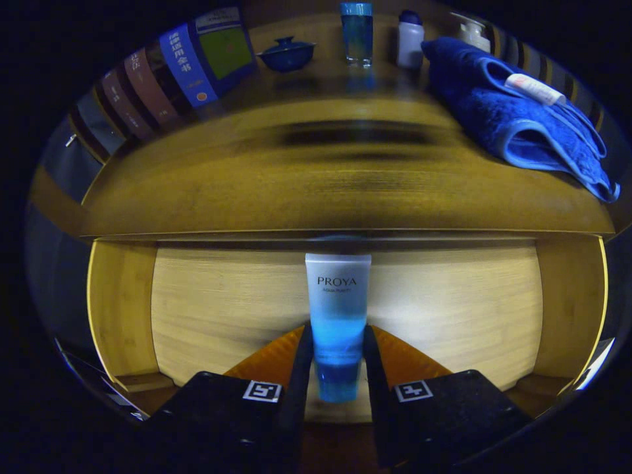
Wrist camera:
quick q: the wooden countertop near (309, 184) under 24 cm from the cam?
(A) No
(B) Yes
B
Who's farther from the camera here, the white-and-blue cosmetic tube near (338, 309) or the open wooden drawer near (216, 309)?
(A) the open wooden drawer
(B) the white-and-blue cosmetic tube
A
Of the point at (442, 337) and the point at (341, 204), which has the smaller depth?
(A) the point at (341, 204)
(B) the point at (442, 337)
A
